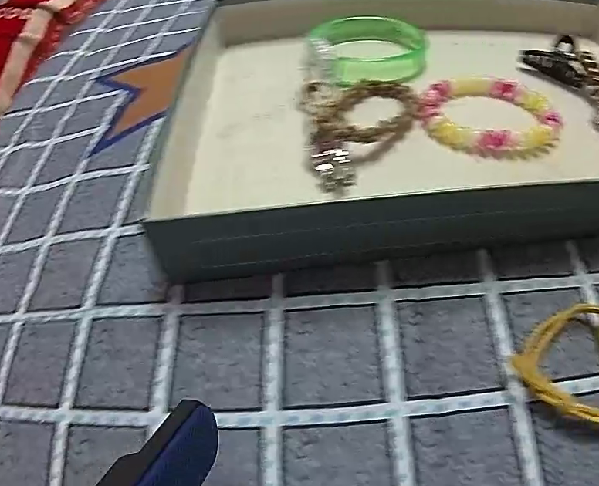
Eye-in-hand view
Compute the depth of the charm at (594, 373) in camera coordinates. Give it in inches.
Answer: 5.3 inches
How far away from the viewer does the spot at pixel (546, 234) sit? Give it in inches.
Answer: 6.6 inches
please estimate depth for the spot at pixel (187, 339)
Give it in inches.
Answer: 6.5 inches
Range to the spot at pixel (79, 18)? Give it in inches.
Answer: 40.8 inches
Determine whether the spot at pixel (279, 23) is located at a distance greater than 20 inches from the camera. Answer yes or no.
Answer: no
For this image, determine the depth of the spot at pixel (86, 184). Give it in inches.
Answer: 9.2 inches
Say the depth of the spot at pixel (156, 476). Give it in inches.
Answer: 3.3 inches
